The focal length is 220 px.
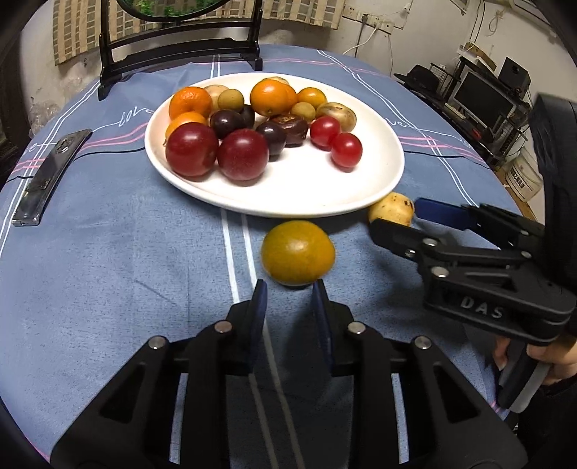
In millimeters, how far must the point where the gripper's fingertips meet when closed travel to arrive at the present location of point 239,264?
33

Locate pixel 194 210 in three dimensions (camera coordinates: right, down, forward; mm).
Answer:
(-66, -13, 148)

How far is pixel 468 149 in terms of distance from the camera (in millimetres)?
328

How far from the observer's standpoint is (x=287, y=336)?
0.116 m

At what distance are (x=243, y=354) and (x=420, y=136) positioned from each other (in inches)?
14.56

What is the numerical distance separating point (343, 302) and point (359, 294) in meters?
0.013

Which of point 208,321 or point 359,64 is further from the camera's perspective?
point 359,64

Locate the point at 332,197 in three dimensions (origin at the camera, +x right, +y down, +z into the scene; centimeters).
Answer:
(3.6, -2.6, 17.6)

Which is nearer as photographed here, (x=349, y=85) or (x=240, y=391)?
(x=240, y=391)

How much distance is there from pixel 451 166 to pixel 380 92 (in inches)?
8.94

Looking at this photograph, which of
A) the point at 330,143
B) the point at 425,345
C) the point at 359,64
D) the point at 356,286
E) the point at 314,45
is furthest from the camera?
the point at 314,45

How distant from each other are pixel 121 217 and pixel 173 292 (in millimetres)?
79

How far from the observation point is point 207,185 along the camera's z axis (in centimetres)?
15.8

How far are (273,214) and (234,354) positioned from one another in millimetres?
78

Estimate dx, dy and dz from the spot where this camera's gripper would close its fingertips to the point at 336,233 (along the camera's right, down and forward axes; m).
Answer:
(0.036, -0.031, 0.031)

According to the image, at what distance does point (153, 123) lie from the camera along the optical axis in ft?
0.527

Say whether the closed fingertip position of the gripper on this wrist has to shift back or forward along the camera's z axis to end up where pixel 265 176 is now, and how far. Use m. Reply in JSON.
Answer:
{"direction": "forward", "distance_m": 0.047}

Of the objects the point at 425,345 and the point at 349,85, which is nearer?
the point at 425,345

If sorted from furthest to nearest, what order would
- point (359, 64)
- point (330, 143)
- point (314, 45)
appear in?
point (314, 45), point (359, 64), point (330, 143)

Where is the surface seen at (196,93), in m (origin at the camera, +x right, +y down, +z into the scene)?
(-0.088, -0.129, 0.171)

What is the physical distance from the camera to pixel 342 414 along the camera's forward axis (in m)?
0.090

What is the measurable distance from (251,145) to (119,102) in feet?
1.003

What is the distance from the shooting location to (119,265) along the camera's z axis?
11.8 cm

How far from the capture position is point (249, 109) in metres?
0.193

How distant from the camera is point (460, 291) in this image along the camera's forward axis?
0.238ft

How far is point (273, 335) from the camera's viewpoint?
11.6 cm

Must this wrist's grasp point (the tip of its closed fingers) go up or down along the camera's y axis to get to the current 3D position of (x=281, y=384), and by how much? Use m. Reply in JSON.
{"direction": "down", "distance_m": 0.050}
